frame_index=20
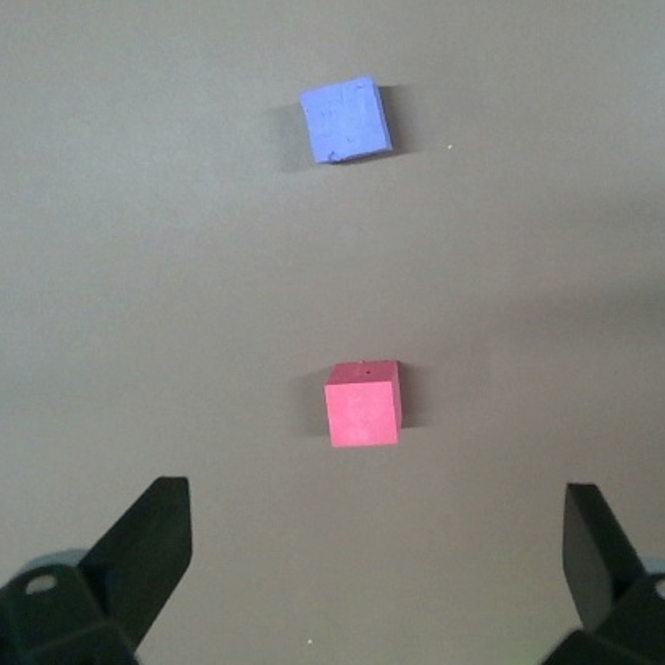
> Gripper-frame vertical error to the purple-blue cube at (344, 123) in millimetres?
To line the gripper up with the purple-blue cube at (344, 123) in its own frame, it must move 157 mm up.
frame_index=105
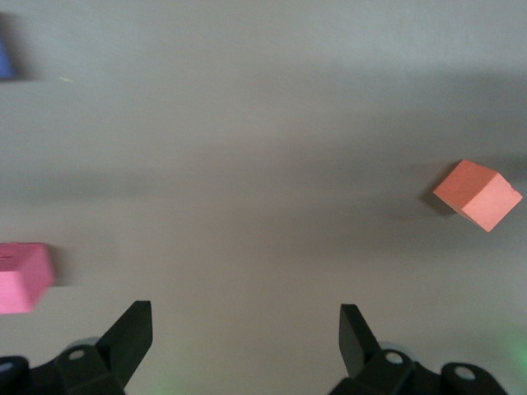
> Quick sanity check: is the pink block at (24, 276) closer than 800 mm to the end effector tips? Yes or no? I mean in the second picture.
yes
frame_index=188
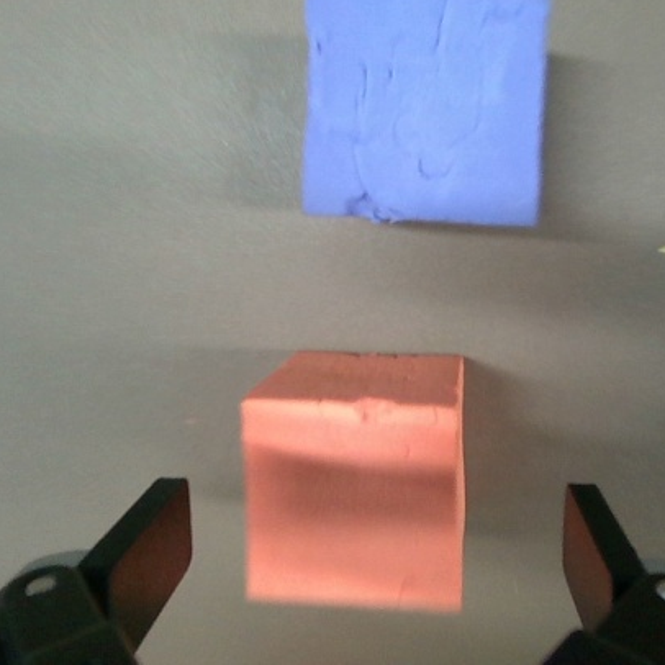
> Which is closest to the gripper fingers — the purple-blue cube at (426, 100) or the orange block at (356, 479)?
Of the purple-blue cube at (426, 100) and the orange block at (356, 479), the fingers are closer to the orange block.
